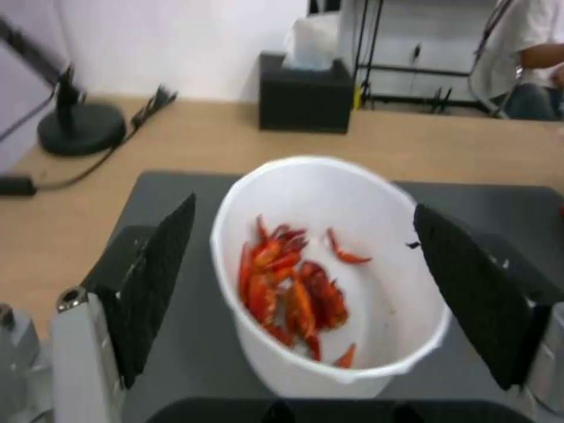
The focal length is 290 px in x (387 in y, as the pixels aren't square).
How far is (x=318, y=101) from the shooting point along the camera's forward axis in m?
0.610

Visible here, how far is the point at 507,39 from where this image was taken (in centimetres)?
174.9

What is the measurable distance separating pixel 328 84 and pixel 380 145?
156mm

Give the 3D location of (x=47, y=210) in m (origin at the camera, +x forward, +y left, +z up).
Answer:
(0.421, 0.351, 0.003)

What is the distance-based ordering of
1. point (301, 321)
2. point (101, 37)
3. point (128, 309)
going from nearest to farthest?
1. point (128, 309)
2. point (301, 321)
3. point (101, 37)

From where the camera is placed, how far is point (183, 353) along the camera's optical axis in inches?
11.87

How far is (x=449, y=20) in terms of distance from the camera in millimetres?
2697

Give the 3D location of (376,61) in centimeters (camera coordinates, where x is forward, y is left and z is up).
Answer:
(282.5, -94.0, 113.0)

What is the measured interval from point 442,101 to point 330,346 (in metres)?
3.253

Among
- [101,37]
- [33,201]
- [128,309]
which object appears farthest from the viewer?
[101,37]

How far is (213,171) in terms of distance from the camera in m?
0.522

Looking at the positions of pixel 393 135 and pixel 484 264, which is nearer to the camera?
pixel 484 264

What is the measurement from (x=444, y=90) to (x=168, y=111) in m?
3.123

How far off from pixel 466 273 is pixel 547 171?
73.8cm

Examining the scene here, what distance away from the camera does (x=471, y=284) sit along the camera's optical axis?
9.0 centimetres

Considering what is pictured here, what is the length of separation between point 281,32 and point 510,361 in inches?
26.83

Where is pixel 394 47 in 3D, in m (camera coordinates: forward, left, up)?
(2.790, -1.109, 1.217)

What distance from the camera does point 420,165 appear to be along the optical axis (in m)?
0.593

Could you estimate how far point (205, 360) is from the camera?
0.982 ft

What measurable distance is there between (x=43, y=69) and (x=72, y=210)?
0.720 ft

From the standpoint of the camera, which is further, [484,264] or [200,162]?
[200,162]

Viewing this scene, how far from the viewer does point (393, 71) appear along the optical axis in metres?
2.871

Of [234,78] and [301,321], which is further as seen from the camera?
[234,78]
